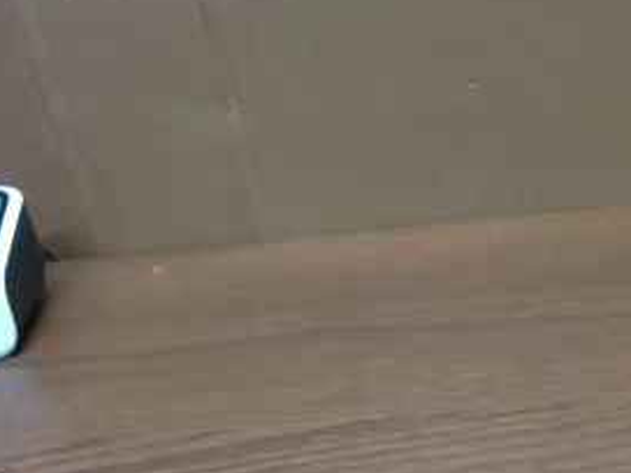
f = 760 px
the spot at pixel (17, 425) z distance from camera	0.476 metres.
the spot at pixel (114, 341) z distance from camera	0.550 metres.
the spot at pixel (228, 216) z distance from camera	0.671 metres.
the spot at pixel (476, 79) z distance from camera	0.591 metres.
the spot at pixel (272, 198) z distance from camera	0.658 metres.
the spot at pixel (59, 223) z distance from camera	0.700 metres.
